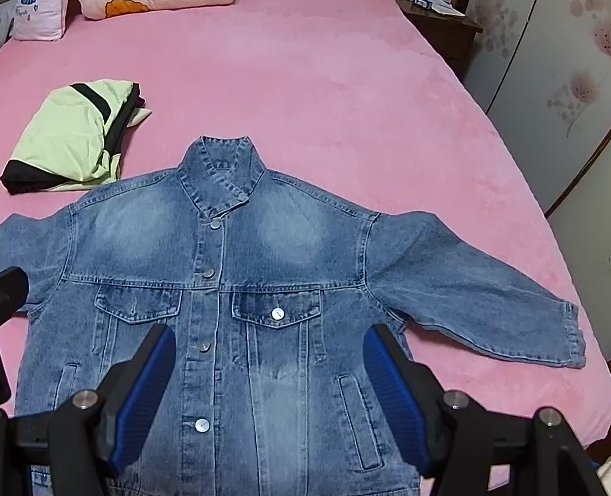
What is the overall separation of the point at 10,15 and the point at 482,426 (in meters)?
2.16

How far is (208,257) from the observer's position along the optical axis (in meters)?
0.51

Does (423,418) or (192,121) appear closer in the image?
(423,418)

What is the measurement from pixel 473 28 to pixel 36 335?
213.1 cm

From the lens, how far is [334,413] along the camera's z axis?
0.39 metres

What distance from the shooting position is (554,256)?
60.8 cm

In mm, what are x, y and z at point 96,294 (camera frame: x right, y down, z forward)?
(-302, 70, 440)

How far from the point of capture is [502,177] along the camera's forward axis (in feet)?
2.31

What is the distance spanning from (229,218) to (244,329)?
18.7 cm

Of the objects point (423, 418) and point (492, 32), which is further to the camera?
point (492, 32)

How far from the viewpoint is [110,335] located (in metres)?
0.41

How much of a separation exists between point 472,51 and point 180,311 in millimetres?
2137

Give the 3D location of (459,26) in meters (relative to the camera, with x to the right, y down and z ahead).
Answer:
(0.847, -1.145, 1.443)

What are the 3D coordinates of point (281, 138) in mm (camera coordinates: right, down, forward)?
(-45, -220, 680)

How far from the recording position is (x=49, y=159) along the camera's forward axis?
522mm

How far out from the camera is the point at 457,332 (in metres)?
0.46

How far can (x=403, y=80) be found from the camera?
2.875 ft

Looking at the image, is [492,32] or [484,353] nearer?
[484,353]

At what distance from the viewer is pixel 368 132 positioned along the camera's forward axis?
0.72 meters

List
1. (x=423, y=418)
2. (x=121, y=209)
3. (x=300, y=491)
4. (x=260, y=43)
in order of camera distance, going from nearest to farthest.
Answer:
1. (x=423, y=418)
2. (x=300, y=491)
3. (x=121, y=209)
4. (x=260, y=43)

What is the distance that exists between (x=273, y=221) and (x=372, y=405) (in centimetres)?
31.8

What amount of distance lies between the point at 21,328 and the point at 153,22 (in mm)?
1114

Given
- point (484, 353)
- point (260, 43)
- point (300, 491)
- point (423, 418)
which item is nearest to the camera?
point (423, 418)
